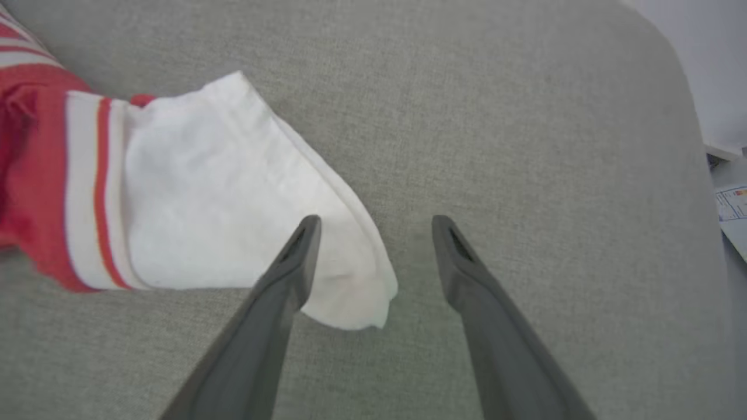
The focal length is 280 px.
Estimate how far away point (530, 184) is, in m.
0.161
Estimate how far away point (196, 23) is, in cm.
15.6
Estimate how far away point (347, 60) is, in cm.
16.3
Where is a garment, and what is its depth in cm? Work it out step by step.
Position in the image: (164, 187)
Edges: (165, 287), (217, 80)
Size in the image = sqrt((217 - 165)**2 + (287 - 80)**2) = 213 px
Actual size ~ 8.2 cm
Depth = focal length * actual size / size in the image = 280 * 8.2 / 213 = 10.8 cm
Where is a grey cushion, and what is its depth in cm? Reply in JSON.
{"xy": [496, 112], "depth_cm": 17.1}
